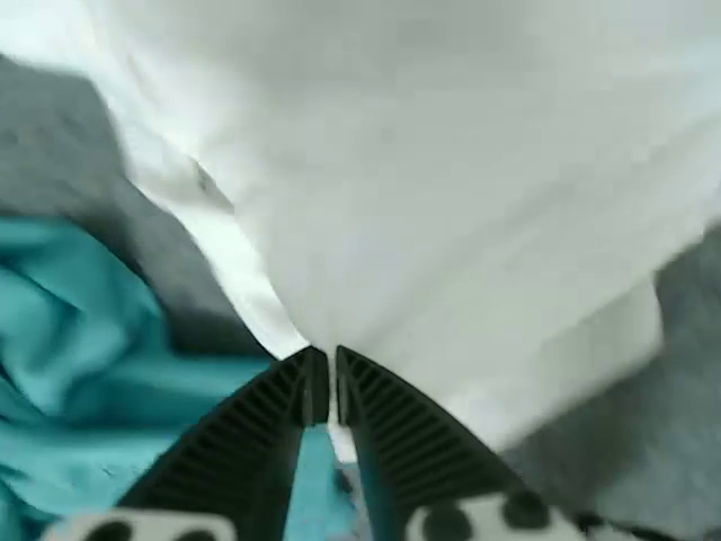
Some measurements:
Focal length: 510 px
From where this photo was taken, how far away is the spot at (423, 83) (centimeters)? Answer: 14.6 cm
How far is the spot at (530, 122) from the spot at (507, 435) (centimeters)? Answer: 13.6 cm
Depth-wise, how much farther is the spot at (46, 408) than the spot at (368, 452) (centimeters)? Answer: 5.5 cm
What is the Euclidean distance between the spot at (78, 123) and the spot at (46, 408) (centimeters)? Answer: 8.6 cm
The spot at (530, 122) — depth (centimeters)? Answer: 15.2 cm
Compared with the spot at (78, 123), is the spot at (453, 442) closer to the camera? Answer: Yes
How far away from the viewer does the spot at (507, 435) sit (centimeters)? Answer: 22.2 cm
